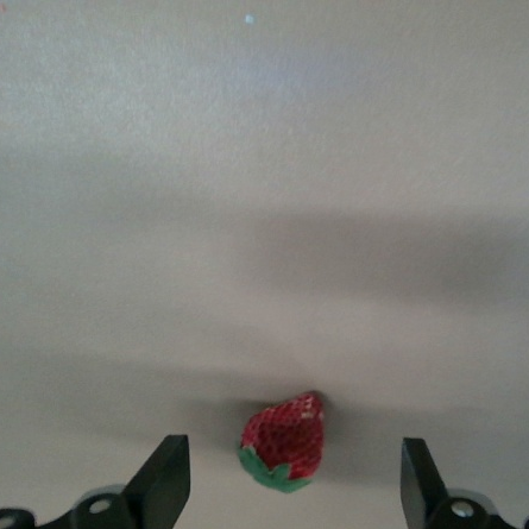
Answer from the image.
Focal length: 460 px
What's the camera's distance to the small red strawberry at 282,439? [inches] No need to be exact. Just the number.
7
